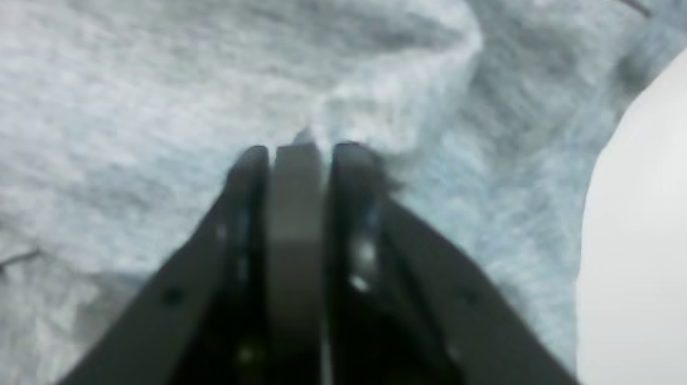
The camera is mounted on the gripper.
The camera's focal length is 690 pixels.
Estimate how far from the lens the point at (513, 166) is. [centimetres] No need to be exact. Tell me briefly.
Measured from the camera, the point at (513, 166) is 15cm away.
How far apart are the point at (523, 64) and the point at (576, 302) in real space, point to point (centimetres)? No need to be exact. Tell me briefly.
The 3D distance between the point at (523, 64) and the point at (576, 302) comes to 6cm.
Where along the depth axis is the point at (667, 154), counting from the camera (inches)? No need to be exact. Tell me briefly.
The camera is separated from the point at (667, 154) by 6in.
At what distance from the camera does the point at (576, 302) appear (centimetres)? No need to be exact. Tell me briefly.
From where the picture was taken, the point at (576, 302) is about 16cm away.
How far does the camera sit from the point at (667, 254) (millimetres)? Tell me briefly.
The distance from the camera to the point at (667, 254) is 160mm.
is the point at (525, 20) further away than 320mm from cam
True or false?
False
